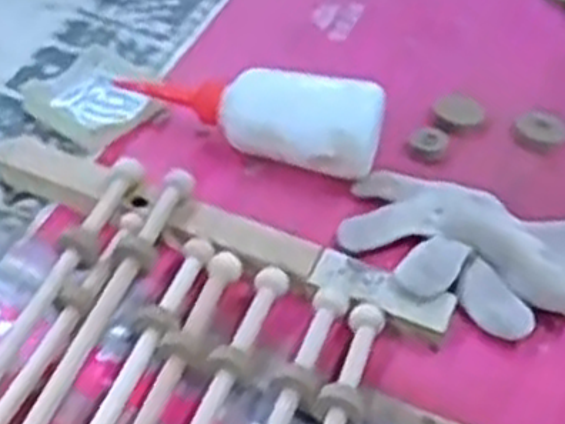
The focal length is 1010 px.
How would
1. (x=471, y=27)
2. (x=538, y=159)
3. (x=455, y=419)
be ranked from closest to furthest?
(x=455, y=419), (x=538, y=159), (x=471, y=27)

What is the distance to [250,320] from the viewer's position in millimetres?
560

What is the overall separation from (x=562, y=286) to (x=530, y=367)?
5.1 cm

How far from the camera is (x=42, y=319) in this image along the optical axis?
0.538 metres

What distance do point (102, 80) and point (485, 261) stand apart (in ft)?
0.946

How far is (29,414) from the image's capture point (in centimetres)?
49.2

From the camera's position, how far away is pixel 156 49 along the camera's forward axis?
747 mm

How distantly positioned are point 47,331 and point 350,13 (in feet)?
1.295

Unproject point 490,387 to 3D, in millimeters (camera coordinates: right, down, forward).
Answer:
(111, 94, 549)

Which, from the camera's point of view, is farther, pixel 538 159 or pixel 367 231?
pixel 538 159

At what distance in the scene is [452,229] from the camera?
0.619 metres

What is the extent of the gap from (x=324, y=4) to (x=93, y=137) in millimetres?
259

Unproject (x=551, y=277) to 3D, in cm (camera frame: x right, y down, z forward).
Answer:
(15.1, 3.7, 57.9)

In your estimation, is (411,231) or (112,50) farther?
(112,50)

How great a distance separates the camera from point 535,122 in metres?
0.697

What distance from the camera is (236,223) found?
59.2 centimetres

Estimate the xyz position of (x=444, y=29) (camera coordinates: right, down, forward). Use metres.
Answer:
(0.127, -0.143, 0.808)

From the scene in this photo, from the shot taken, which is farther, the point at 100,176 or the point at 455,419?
the point at 100,176

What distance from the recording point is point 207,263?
575 millimetres

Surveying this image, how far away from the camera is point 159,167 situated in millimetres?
657

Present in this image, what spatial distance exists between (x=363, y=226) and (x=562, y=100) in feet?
0.751

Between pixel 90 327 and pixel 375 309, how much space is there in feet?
0.511

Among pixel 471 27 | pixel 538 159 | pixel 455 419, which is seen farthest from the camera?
pixel 471 27
